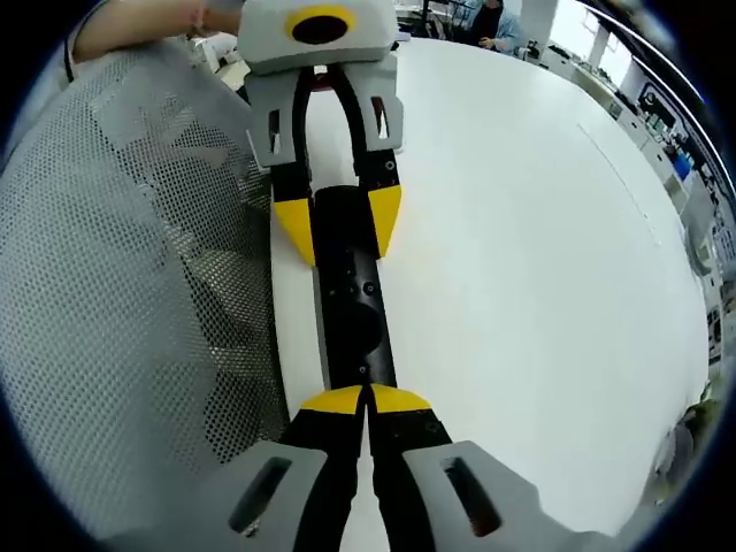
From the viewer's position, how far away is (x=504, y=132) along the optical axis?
247 millimetres

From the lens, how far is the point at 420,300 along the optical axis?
17.0 centimetres

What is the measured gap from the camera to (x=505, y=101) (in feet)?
0.946

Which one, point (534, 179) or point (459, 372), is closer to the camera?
point (459, 372)

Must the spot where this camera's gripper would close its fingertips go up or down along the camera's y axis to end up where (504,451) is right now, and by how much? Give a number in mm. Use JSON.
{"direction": "down", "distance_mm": 77}

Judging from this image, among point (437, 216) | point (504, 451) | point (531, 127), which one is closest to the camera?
point (504, 451)

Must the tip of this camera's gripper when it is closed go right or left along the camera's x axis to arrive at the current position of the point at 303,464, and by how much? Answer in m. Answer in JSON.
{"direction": "left", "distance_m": 0.029}

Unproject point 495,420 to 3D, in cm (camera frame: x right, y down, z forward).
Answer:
(9.5, 10.5, 13.5)

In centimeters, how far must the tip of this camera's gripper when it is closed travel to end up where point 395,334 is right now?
3.9

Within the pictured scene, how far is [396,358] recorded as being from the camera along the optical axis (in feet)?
0.510

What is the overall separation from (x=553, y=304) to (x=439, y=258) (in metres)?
0.116

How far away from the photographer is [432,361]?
15.4cm

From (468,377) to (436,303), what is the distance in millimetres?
60

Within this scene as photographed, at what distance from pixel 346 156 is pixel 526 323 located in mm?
224

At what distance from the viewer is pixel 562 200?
0.206 metres

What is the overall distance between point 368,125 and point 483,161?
17.0 cm

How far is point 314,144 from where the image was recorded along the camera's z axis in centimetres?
23.0

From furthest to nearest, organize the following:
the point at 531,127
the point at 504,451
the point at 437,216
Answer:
the point at 531,127 → the point at 437,216 → the point at 504,451

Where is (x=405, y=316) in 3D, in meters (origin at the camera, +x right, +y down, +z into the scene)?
(0.028, 0.028, 0.166)

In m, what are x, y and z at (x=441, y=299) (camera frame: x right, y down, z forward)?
(0.055, 0.017, 0.170)

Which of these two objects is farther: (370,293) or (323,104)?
(323,104)

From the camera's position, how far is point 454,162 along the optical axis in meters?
0.220

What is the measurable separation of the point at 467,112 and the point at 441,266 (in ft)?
0.837

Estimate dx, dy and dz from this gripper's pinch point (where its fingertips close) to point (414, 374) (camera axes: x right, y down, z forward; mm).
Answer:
(22, 11, 24)

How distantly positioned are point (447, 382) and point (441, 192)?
0.161m

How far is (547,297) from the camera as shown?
0.547 feet

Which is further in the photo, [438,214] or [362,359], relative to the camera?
[438,214]
